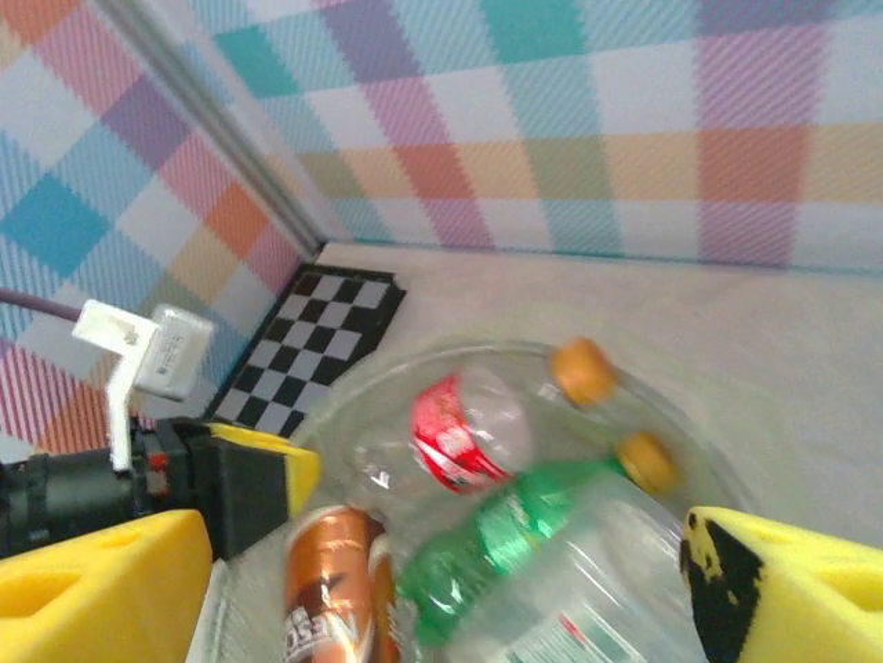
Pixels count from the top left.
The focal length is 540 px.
Can you confirm whether the yellow cap at (x=584, y=373) is wider than 6 cm? Reply YES or NO.
Answer:
NO
Moving the chessboard at (x=333, y=316) horizontally to reach the yellow cap at (x=584, y=373): right or left?
Answer:
right
What vertical direction in the picture is the copper Nescafe label from the chessboard at (x=333, y=316), up or down?
Answer:
down
How does the copper Nescafe label compare with the chessboard at (x=333, y=316) in distance from the camera? Answer closer or farther.
Answer:
closer
